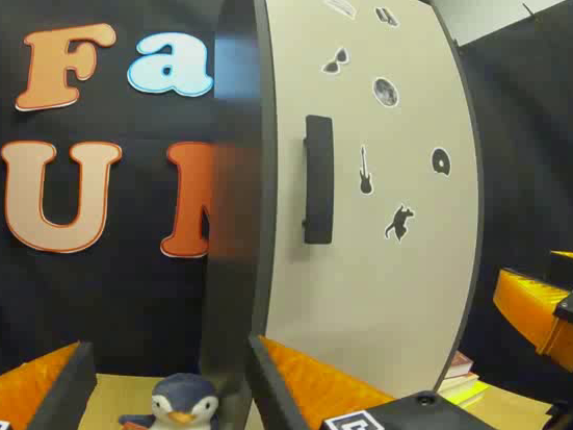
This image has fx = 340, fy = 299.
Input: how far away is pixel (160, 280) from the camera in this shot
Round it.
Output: About 74 cm from the camera.
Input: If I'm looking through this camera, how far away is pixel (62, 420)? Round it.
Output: 7 cm.
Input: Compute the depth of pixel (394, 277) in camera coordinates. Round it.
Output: Its depth is about 41 cm.
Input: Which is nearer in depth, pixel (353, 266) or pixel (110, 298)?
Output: That would be pixel (353, 266).
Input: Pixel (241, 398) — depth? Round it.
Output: Roughly 35 cm.
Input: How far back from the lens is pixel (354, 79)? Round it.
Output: The depth is 39 cm.
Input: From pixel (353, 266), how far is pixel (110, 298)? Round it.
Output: Around 60 cm, point to point.
